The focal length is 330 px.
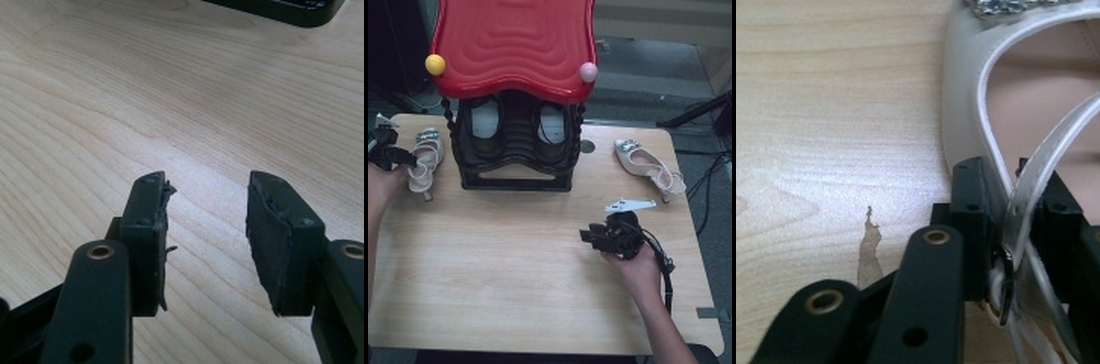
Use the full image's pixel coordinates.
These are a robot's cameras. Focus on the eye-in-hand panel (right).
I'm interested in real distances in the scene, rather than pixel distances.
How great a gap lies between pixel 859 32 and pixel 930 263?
121 millimetres

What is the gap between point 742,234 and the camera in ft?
0.430

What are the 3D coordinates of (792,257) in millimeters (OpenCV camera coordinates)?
(-45, 28, 130)

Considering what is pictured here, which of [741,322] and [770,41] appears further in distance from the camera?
[770,41]

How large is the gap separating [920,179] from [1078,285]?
7.9 cm

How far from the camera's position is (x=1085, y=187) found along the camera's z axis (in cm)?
13.0

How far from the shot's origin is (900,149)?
140 mm

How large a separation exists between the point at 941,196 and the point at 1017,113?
0.168 ft

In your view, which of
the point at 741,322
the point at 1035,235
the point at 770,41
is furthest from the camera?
the point at 770,41

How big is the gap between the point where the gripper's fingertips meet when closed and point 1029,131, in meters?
0.044

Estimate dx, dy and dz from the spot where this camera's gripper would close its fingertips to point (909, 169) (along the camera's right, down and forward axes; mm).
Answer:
(-30, -7, 29)

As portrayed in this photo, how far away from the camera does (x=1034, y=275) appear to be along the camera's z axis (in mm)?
79

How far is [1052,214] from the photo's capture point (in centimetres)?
7.4

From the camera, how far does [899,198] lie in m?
0.135

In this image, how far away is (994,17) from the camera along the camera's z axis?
0.416 feet

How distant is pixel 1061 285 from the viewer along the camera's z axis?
79 mm

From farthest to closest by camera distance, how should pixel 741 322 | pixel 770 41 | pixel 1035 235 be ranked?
pixel 770 41 > pixel 741 322 > pixel 1035 235

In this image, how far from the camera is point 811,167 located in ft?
0.449

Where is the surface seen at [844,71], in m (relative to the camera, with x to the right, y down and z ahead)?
(-0.030, -0.047, 0.146)

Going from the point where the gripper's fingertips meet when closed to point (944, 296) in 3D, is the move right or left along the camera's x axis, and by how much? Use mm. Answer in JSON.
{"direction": "left", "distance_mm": 22}

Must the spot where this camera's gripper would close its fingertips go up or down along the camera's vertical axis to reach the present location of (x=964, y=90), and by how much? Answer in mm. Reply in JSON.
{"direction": "up", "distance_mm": 32}

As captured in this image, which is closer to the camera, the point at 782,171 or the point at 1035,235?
the point at 1035,235

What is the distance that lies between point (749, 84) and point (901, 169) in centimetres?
7.0

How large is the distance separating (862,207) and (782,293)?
1.63 inches

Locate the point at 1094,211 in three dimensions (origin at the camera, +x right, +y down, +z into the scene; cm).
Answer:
(7.3, 1.2, 12.7)

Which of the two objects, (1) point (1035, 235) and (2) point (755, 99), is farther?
(2) point (755, 99)
